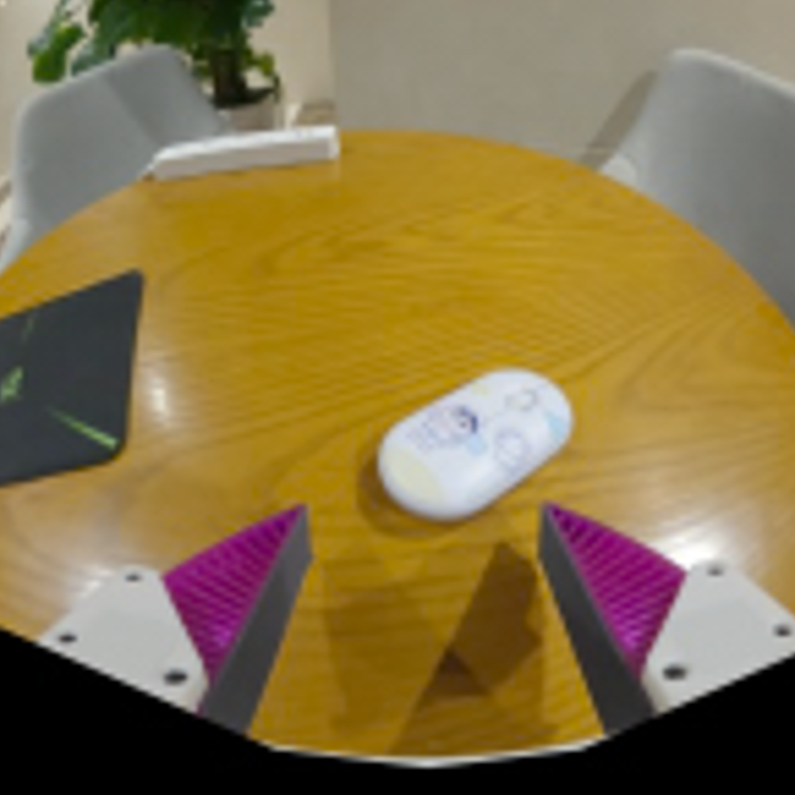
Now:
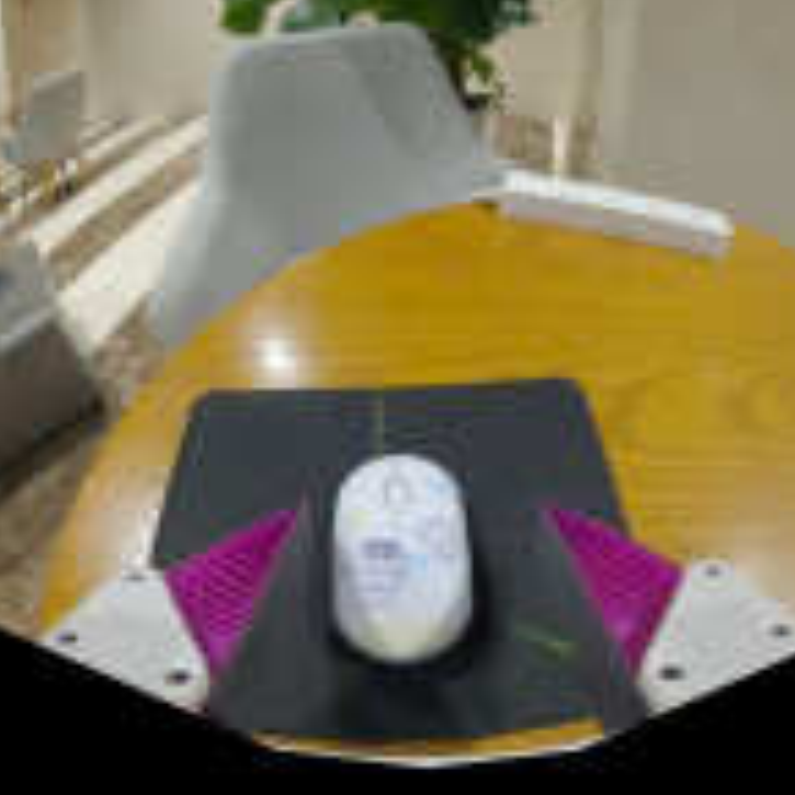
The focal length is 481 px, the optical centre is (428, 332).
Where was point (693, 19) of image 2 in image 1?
out of view
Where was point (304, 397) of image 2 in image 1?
[3, 323]
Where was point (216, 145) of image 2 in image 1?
[19, 187]
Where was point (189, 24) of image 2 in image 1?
[25, 77]
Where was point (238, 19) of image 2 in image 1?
[46, 69]
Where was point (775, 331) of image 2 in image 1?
[351, 200]
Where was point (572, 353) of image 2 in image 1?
[151, 256]
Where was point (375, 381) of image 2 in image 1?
[37, 304]
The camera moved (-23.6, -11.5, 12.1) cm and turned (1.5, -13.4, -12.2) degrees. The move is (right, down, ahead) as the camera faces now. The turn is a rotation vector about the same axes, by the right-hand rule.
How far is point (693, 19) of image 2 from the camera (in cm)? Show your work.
Same point in image 1: out of view, so can't triangulate
Estimated depth ≈ 60.7 cm
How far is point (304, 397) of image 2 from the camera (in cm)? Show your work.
Same point in image 1: (3, 323)
Lens distortion: too large to triangulate
Estimated depth ≈ 28.0 cm
